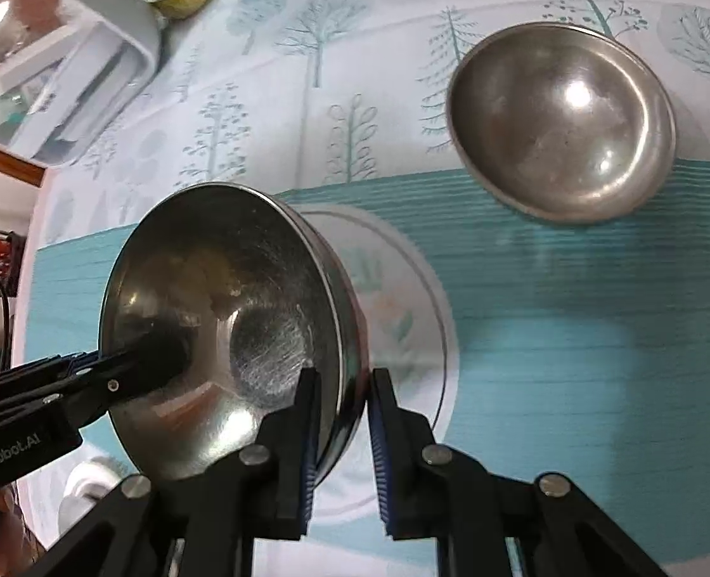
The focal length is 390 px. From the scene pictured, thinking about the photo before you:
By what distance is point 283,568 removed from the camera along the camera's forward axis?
0.674ft

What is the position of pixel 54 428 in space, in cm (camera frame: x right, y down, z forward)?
(-9.5, 4.6, 9.0)

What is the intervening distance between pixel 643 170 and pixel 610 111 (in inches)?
1.43

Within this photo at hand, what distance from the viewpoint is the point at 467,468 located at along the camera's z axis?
0.073 m

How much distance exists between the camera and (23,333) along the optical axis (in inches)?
16.73

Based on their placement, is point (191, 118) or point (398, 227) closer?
point (398, 227)

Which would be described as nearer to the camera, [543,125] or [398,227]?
[543,125]

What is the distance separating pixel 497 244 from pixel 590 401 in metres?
0.095

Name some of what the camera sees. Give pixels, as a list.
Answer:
- white lid [44, 45]

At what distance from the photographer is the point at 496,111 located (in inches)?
6.54

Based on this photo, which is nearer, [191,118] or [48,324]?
[191,118]

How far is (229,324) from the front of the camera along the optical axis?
168 mm

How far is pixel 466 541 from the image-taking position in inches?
2.08

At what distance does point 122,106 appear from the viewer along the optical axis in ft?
1.288

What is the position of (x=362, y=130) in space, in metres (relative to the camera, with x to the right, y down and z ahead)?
(0.006, -0.104, 0.240)

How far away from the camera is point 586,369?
0.539 ft

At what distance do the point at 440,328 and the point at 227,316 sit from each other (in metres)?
0.107

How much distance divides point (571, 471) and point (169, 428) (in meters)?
0.193
